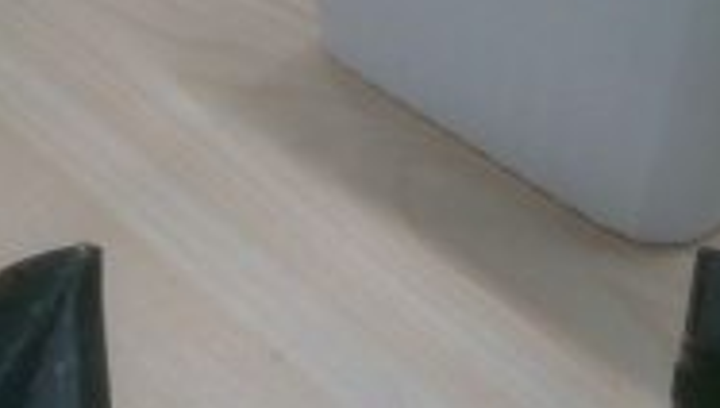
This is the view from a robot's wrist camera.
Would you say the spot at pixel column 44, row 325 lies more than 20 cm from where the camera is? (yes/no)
no
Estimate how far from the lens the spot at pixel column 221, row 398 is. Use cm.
Around 19.7 cm.
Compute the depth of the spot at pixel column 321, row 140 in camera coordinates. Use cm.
Depth: 25.7 cm.
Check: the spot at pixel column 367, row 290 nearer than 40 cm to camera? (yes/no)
yes
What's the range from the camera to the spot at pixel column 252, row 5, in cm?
That's 31.1 cm.
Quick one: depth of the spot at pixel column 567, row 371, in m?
It's roughly 0.197 m from the lens.
